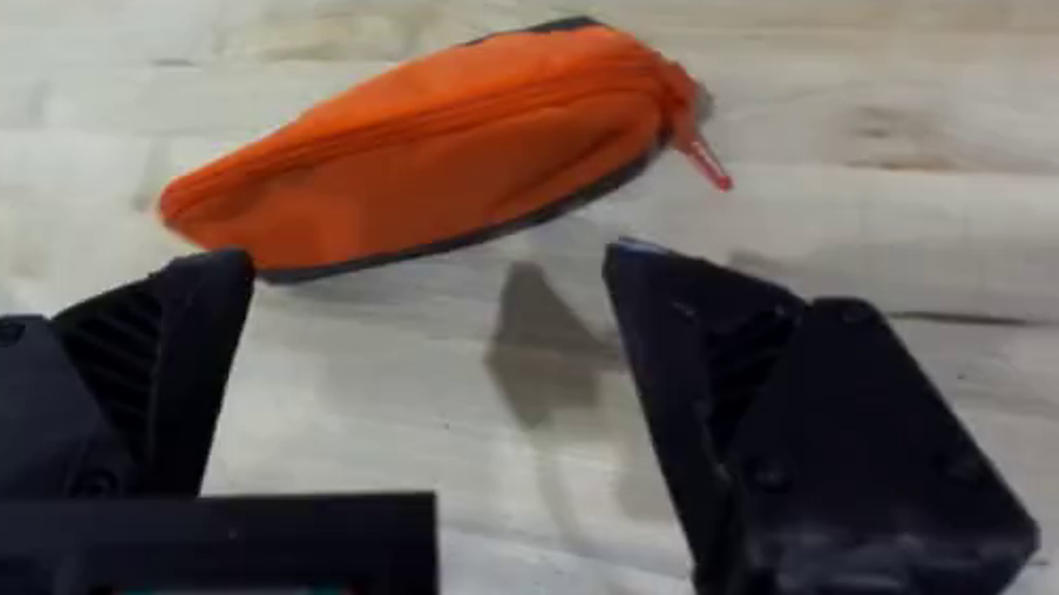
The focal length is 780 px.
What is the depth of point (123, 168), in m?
0.456
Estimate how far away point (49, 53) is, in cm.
48.7
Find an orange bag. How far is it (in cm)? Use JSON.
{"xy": [511, 123], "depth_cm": 29.7}
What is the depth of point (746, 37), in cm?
34.5
